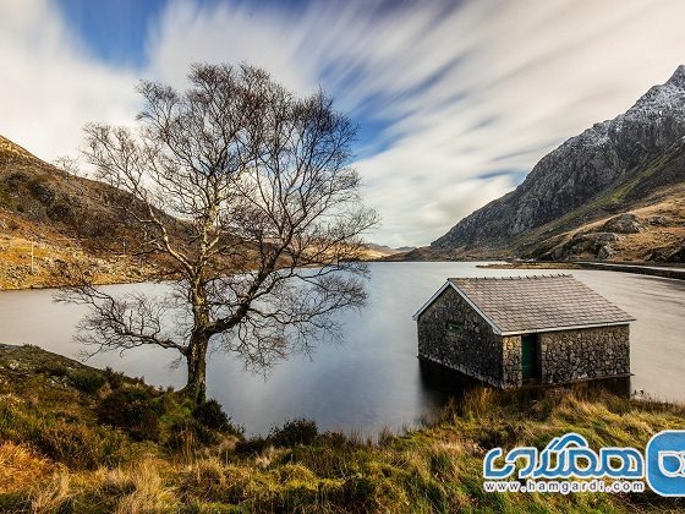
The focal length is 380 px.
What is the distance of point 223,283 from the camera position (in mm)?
13544

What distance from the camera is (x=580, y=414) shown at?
39.6ft

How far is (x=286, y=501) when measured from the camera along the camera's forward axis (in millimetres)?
5932

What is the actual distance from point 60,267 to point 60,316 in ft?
99.7

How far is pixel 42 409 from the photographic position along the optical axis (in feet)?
32.4

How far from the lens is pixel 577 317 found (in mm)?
18836

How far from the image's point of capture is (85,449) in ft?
27.9

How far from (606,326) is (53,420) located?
2246cm

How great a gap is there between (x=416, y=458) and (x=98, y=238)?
1108cm

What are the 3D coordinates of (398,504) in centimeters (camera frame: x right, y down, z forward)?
(86, 382, 584)

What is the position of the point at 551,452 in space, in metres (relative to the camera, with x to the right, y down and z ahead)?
(4.62, 4.32, 8.35)

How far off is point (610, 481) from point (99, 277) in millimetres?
68754

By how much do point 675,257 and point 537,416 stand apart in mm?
85168

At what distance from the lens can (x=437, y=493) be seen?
20.5 ft

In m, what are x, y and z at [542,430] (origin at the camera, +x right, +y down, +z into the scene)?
(5.41, 4.68, 10.19)

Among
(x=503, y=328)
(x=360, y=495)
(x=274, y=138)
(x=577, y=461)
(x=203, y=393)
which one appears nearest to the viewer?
(x=360, y=495)

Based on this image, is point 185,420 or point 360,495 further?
point 185,420

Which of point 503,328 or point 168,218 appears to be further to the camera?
point 503,328

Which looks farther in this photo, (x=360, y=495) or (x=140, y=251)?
(x=140, y=251)

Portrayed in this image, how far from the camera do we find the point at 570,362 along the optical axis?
18638 millimetres

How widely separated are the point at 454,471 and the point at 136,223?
1161 cm

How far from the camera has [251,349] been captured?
95.8 feet

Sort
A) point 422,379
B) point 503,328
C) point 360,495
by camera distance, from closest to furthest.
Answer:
point 360,495, point 503,328, point 422,379
